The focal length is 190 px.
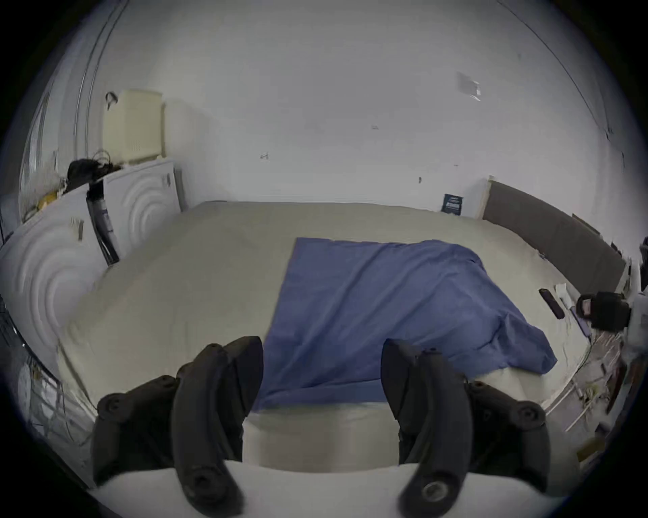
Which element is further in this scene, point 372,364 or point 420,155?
point 420,155

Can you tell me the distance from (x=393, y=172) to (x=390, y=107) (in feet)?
1.336

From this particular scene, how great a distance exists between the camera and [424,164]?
3.334 ft

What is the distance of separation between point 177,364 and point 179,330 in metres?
0.076

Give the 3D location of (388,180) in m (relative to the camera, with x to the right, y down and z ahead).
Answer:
(0.397, -0.487, 1.077)

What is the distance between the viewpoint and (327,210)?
35.90 inches

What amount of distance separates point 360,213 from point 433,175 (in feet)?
2.150

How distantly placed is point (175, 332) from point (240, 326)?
0.451 ft

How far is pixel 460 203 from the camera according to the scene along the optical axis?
1141 millimetres

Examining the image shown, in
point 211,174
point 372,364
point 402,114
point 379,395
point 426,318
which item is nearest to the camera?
point 379,395

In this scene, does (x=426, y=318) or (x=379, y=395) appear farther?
(x=426, y=318)

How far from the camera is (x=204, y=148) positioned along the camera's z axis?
91.6 cm

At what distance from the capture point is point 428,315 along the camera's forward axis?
0.345 meters

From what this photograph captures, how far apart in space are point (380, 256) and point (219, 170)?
1.099 m

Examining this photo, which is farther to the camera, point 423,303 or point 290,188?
point 290,188

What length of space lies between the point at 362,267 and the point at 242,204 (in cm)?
82.2

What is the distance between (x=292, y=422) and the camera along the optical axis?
0.603 ft

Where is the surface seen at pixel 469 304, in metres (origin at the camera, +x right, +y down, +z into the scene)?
(0.331, 0.101, 0.351)

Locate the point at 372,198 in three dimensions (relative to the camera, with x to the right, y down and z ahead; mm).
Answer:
(301, -384, 1135)

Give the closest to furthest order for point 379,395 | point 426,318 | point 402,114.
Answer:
point 379,395, point 426,318, point 402,114

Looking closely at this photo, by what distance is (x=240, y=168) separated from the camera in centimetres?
101.0

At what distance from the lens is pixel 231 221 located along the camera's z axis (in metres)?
0.747

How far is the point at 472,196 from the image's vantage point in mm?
1107
